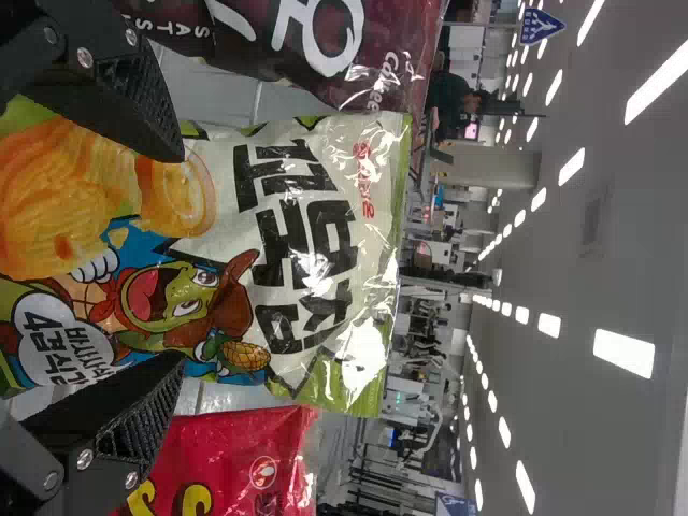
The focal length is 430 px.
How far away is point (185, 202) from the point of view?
0.604 ft

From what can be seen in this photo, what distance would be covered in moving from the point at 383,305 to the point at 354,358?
3.1 cm

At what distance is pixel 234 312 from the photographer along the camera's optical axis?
0.198 metres

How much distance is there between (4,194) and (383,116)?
0.593 feet

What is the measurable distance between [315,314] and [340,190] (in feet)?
0.202

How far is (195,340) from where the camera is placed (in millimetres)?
211

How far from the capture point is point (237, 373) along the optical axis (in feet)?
0.692

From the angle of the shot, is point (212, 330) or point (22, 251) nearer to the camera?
point (22, 251)

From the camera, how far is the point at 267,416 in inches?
8.68

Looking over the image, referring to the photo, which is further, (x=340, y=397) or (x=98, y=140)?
(x=340, y=397)

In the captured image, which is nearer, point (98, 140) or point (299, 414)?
point (98, 140)

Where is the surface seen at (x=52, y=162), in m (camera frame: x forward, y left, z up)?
(0.179, 0.126, 0.040)

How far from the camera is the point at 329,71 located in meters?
0.226

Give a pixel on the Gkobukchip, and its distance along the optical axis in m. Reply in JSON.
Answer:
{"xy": [323, 248], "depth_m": 0.200}

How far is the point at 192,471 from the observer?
206 mm

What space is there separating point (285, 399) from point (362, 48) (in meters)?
0.197

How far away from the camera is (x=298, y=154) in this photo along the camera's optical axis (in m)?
0.205

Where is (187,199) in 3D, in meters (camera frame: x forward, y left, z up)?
(0.184, 0.070, 0.025)
